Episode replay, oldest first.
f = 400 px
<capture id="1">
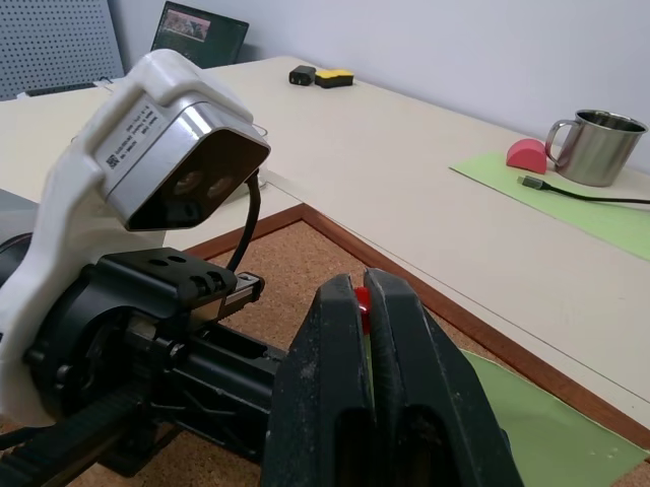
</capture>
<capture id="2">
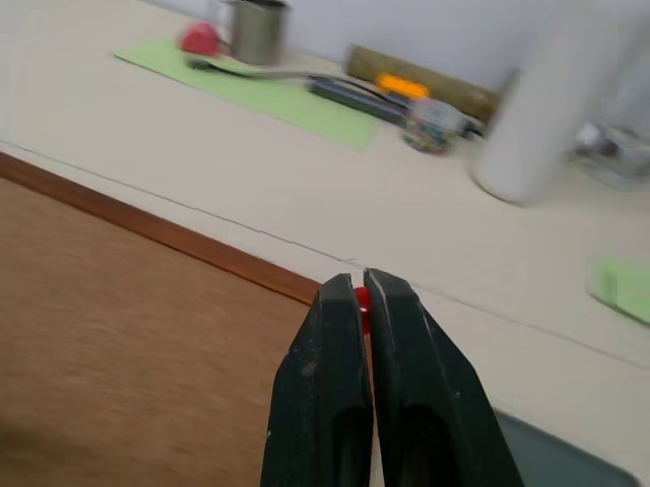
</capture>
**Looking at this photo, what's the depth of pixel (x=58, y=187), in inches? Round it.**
10 in.

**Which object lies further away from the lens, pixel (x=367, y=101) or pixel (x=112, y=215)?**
Pixel (x=367, y=101).

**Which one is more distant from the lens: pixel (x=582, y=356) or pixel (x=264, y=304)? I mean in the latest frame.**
Pixel (x=582, y=356).

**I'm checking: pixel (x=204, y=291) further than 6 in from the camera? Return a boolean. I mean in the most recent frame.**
True

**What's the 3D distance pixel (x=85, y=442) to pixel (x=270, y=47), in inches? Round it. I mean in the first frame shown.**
37 in.

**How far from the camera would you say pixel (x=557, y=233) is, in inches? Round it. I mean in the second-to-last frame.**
15 in.

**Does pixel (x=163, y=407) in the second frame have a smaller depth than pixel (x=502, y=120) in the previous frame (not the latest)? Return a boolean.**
True

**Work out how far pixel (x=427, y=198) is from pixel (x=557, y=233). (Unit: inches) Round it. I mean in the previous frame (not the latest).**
5 in.

